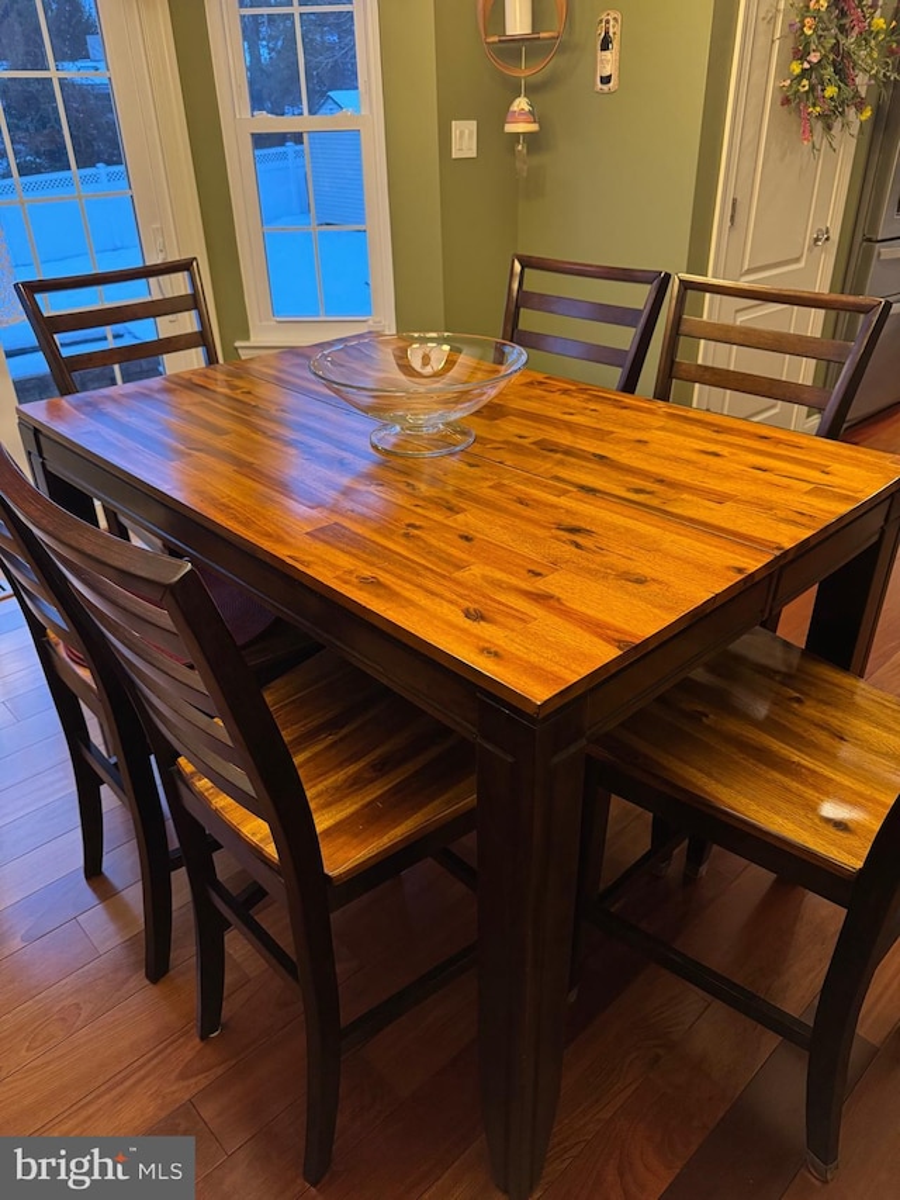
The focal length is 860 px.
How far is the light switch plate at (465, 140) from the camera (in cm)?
313.7
